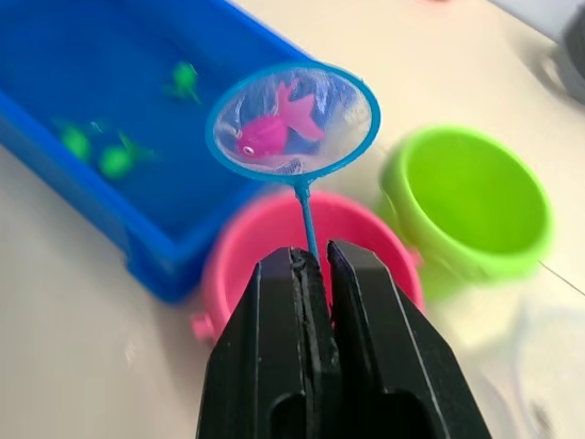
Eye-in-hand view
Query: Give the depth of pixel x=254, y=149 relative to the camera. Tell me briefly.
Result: Close to 7.1 in.
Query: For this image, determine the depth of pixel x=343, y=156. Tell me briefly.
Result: Roughly 6.8 in.
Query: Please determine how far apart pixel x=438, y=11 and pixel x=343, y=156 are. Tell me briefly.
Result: Estimated: 20.7 in.
